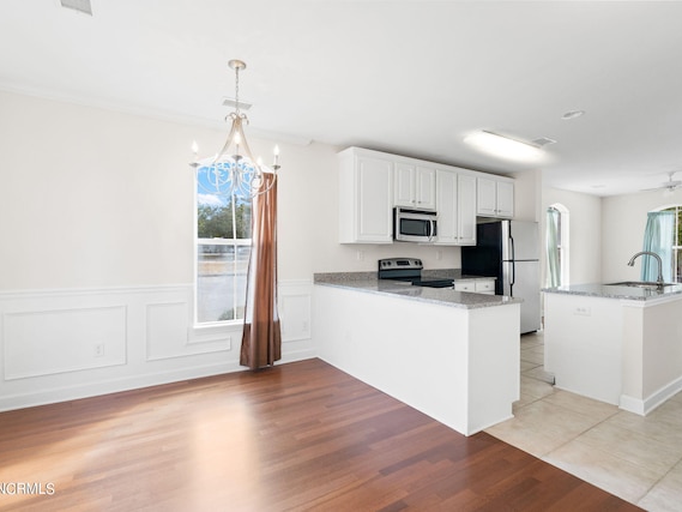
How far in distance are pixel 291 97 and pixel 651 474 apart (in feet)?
11.2

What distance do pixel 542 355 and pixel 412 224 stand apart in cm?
215

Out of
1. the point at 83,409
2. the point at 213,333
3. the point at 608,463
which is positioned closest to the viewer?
the point at 608,463

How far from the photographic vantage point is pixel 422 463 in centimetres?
204

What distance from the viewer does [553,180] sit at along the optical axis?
613 cm

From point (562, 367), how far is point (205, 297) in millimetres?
3434

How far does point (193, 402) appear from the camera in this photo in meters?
2.83

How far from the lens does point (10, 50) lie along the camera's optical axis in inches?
86.6

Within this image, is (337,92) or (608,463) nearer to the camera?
(608,463)

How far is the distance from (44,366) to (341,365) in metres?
2.57

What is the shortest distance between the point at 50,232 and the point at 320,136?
2.64 m

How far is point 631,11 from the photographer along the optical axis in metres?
1.87

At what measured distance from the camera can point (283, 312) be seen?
386cm

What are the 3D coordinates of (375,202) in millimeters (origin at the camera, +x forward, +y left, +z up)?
(4108, -399, 629)

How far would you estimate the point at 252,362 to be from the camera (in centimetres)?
352

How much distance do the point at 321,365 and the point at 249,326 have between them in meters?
0.89

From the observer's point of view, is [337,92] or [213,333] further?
[213,333]

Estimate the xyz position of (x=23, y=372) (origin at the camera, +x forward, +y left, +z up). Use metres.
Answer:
(2.70, 2.52, -0.92)

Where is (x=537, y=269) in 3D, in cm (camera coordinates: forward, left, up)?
(529, -291, -20)

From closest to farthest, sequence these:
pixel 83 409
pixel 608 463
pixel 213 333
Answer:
1. pixel 608 463
2. pixel 83 409
3. pixel 213 333

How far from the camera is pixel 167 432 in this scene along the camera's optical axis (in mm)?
2345

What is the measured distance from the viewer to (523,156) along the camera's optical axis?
15.2ft
